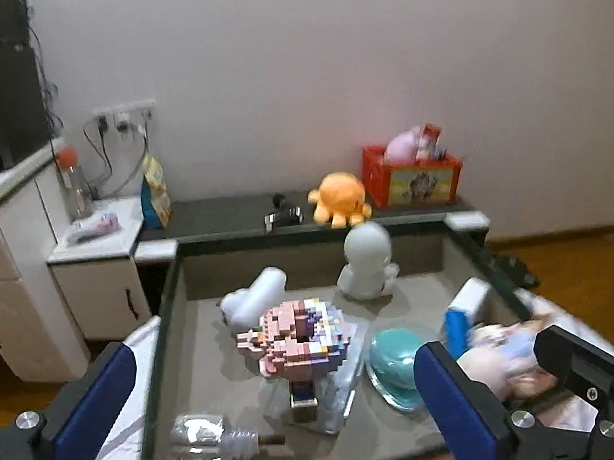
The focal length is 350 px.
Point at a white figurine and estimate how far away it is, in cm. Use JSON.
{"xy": [367, 278], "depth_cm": 30.7}
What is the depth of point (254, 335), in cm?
19.9
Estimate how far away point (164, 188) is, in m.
1.160
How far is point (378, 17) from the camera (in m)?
1.016
